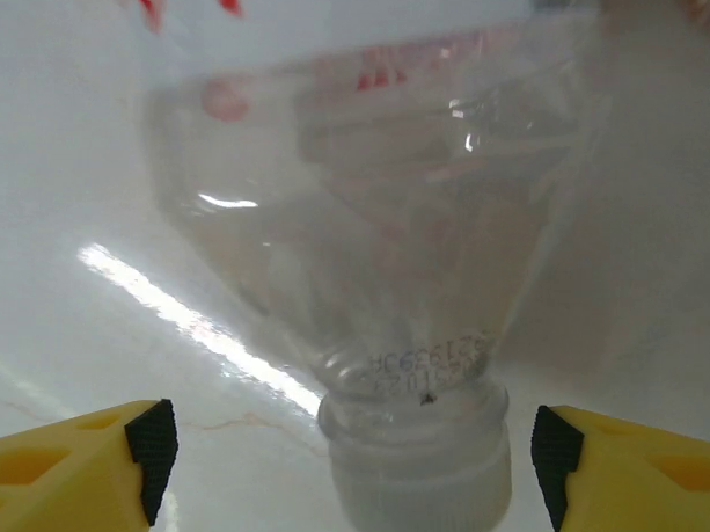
camera range to point (x=203, y=211): 5 inches.
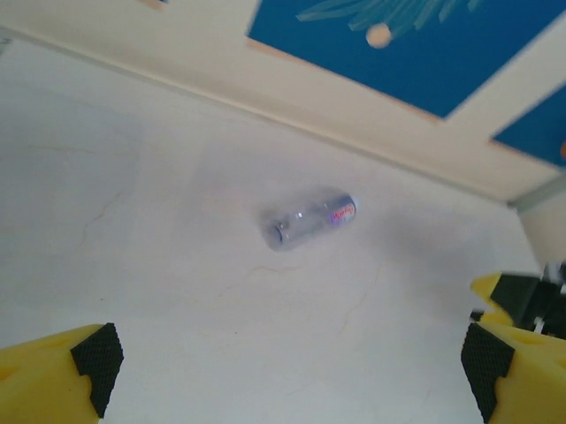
camera range to point (x=325, y=234): 23 inches.
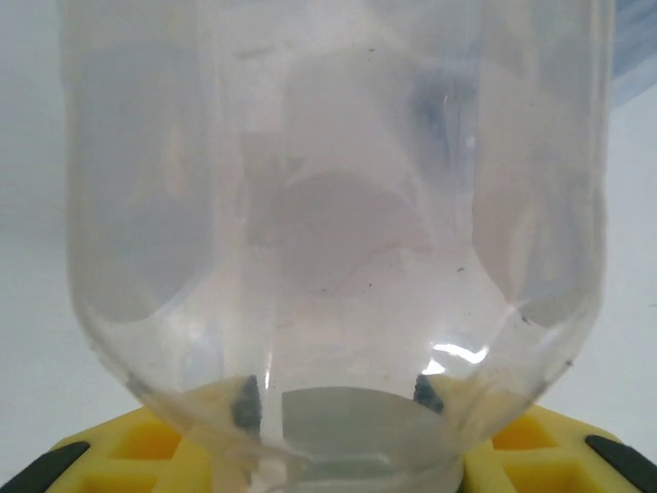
camera range to point (x=148, y=428): 3 inches.
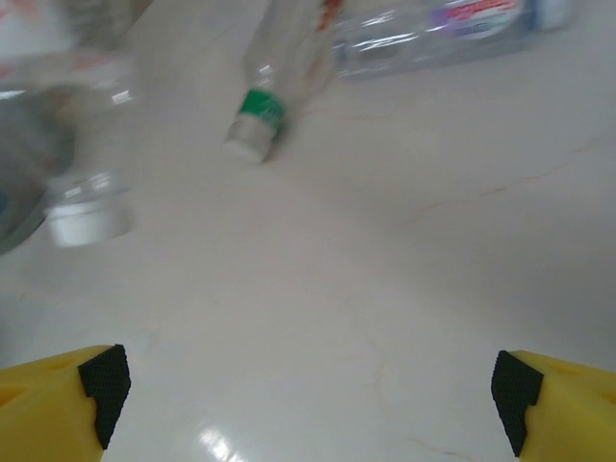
camera range to point (x=281, y=231): 13 inches.
